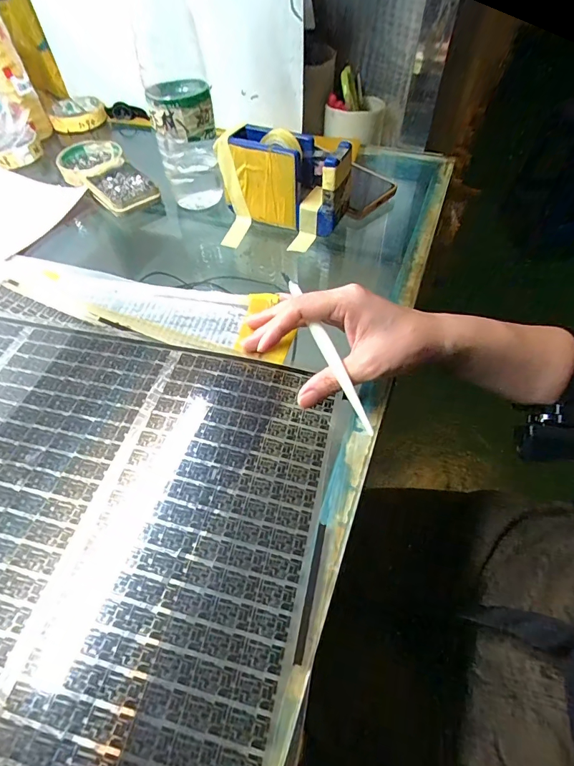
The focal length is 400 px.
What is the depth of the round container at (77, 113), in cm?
65.3
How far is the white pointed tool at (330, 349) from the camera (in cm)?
29.4
